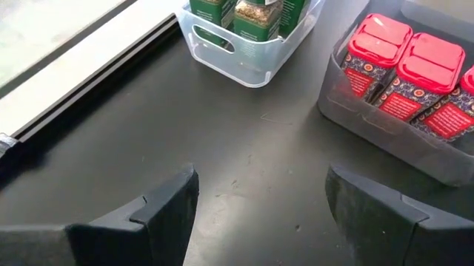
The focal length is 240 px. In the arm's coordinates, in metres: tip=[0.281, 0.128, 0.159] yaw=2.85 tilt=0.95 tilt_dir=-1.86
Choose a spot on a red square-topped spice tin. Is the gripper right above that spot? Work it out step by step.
Red square-topped spice tin: at (430, 65)
Where the gripper would land: (249, 240)
Error right in the picture ~ 0.162 m
Error up in the picture ~ 0.128 m
Picture right, in the arm's axes = (cos(yaw), sin(yaw)) = (cos(2.85), sin(2.85)) = (-0.958, 0.287)
Picture up, in the arm's axes = (-sin(yaw), cos(yaw)) = (-0.287, -0.958)
Move = error right * picture right + error up * picture up = 0.162 * (-0.958, 0.287) + 0.128 * (-0.287, -0.958) = (-0.192, -0.076) m
New position = tip + move = (0.281, 0.128) + (-0.192, -0.076) = (0.089, 0.052) m
Distance to move = sqrt((-0.192)**2 + (-0.076)**2) = 0.206 m
Lined up (within 0.02 m)? 0.206 >= 0.02, so no
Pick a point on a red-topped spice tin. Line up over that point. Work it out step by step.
Red-topped spice tin: at (379, 41)
Where the gripper would land: (249, 240)
Error right in the picture ~ 0.125 m
Error up in the picture ~ 0.159 m
Picture right, in the arm's axes = (cos(yaw), sin(yaw)) = (cos(2.85), sin(2.85)) = (-0.958, 0.287)
Picture up, in the arm's axes = (-sin(yaw), cos(yaw)) = (-0.287, -0.958)
Move = error right * picture right + error up * picture up = 0.125 * (-0.958, 0.287) + 0.159 * (-0.287, -0.958) = (-0.165, -0.116) m
New position = tip + move = (0.281, 0.128) + (-0.165, -0.116) = (0.116, 0.012) m
Distance to move = sqrt((-0.165)**2 + (-0.116)**2) = 0.202 m
Lined up to begin with (within 0.02 m)? 0.202 >= 0.02, so no
